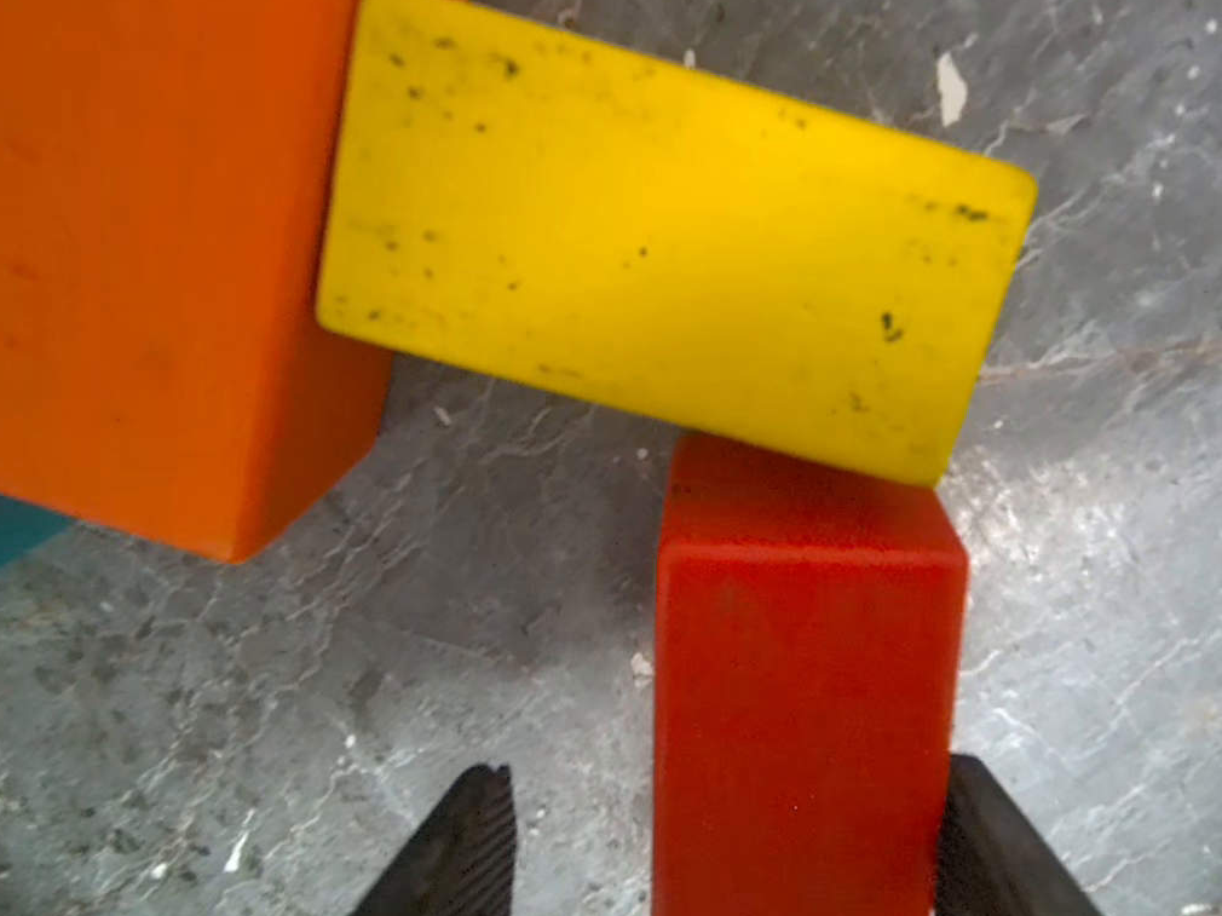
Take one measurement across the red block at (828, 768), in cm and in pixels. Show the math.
True size ≈ 2.9 cm
Edges: (655, 752), (946, 780)
Size in pixels = √((946 − 655)² + (780 − 752)²) = 292 px
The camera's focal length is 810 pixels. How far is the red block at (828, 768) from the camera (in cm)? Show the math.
Distance from the camera = focal length × true size ÷ size in pixels = 810 × 2.9 ÷ 292 = 8.0 cm
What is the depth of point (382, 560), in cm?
10.7
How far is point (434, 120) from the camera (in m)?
0.07
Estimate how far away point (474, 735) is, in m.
0.11
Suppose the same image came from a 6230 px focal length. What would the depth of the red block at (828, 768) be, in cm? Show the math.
Distance from the camera = focal length × true size ÷ size in pixels = 6230 × 2.9 ÷ 292 = 61.9 cm
